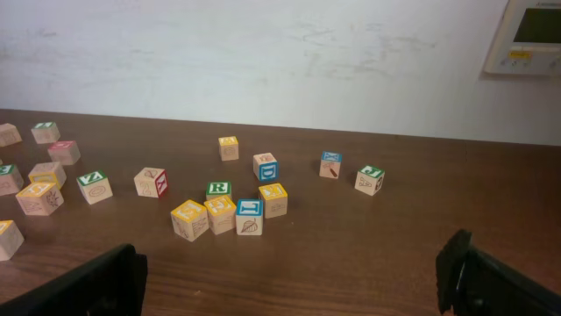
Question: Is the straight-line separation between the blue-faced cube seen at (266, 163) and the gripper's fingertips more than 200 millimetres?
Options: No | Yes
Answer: Yes

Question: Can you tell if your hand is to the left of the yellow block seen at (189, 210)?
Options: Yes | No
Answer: No

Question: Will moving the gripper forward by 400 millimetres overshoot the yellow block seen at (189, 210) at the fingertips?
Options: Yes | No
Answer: Yes

